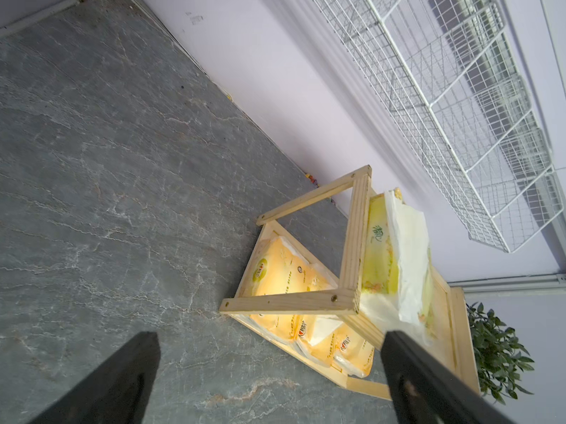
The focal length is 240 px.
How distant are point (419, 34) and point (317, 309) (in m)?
0.42

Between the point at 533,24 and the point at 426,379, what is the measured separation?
494mm

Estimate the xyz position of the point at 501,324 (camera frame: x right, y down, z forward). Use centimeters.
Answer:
(49.1, 23.8, 57.8)

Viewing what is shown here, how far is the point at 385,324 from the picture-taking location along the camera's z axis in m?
0.23

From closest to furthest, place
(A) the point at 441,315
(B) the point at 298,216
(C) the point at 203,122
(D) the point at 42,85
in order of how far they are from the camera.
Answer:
(D) the point at 42,85 < (A) the point at 441,315 < (C) the point at 203,122 < (B) the point at 298,216

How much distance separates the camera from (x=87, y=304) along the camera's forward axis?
25.4 centimetres

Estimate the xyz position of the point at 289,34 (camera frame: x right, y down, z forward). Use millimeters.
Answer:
(9, -290, 415)

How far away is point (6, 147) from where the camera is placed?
9.41 inches

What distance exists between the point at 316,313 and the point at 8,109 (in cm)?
40.1

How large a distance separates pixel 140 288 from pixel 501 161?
26.30 inches

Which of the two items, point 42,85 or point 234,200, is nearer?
point 42,85

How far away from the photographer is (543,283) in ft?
2.39

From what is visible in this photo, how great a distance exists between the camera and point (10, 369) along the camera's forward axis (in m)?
0.20

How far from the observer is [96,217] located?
11.00 inches

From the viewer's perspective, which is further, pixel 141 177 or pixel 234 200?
pixel 234 200

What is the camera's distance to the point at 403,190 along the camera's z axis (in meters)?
0.63

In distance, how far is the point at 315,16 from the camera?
1.288ft

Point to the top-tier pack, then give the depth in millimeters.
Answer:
(377, 253), 229 millimeters
